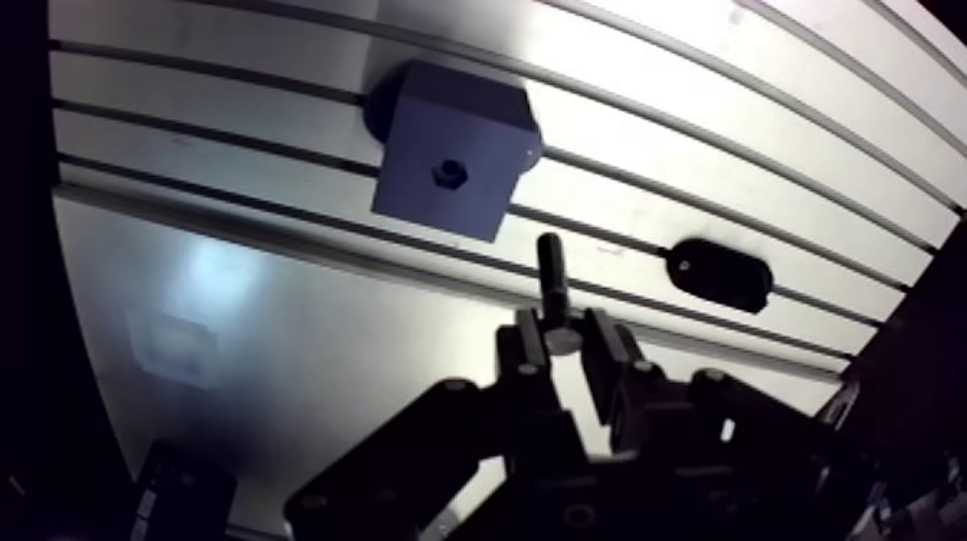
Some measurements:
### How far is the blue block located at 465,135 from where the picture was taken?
28.3 centimeters

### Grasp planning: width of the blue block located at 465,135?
7.5 centimeters

